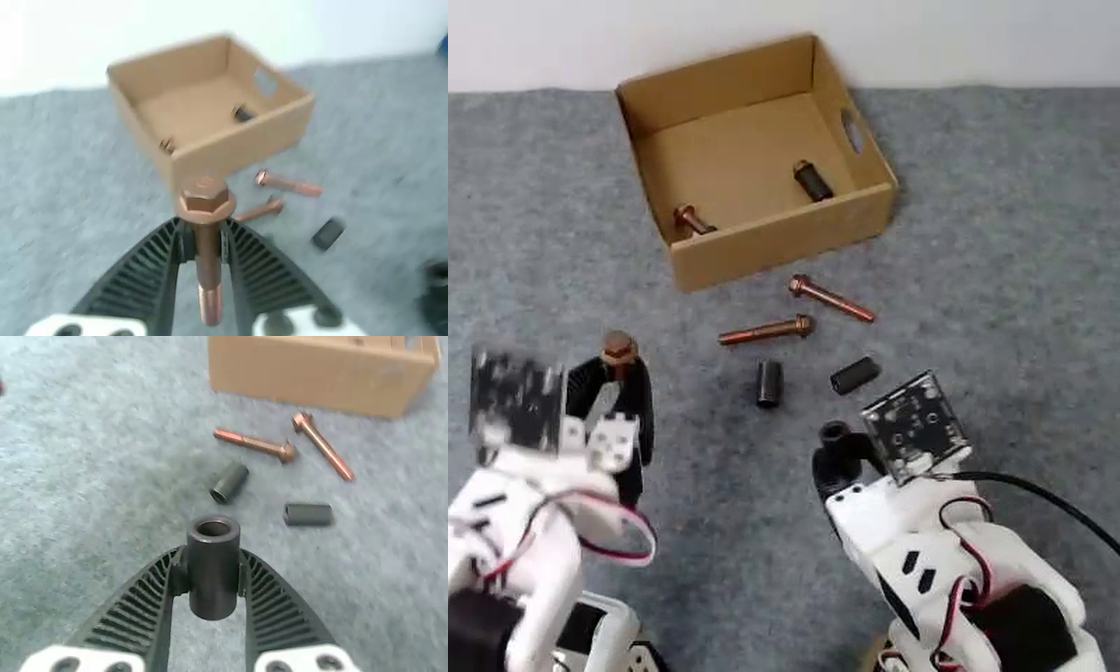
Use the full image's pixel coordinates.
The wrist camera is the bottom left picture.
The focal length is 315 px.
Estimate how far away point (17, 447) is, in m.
0.282
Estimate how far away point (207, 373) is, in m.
0.330
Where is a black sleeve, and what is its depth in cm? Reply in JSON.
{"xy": [212, 564], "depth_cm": 11.1}
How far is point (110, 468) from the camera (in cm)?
27.5
